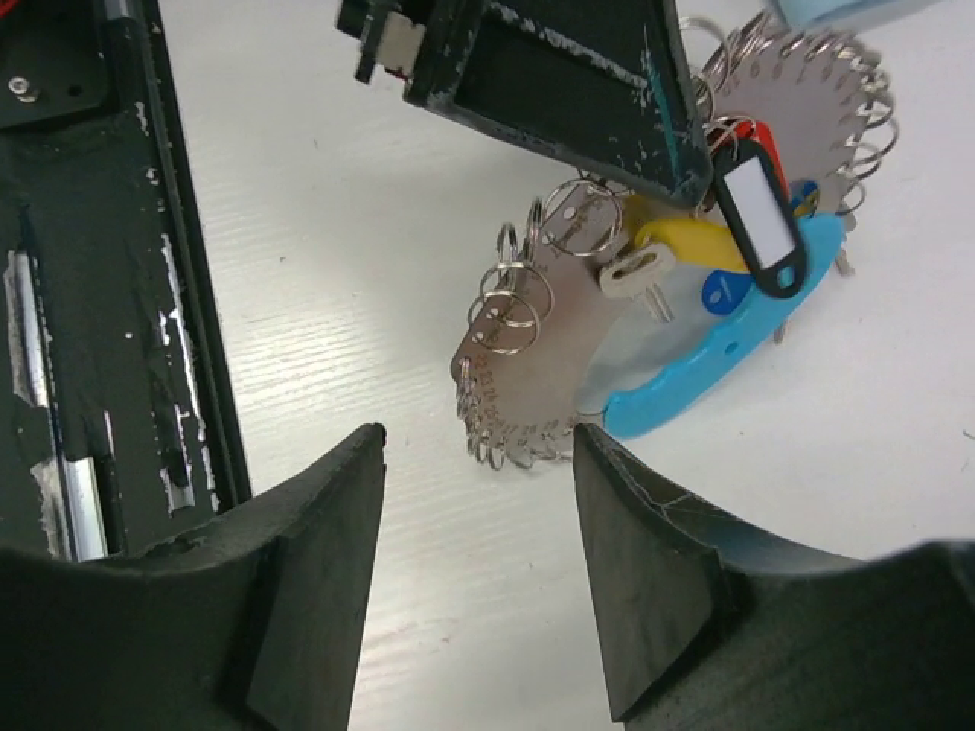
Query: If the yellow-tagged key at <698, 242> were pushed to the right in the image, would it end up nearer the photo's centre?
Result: no
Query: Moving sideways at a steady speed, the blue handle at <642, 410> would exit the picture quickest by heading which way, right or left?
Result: right
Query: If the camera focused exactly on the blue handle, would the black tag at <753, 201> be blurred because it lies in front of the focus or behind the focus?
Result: in front of the focus
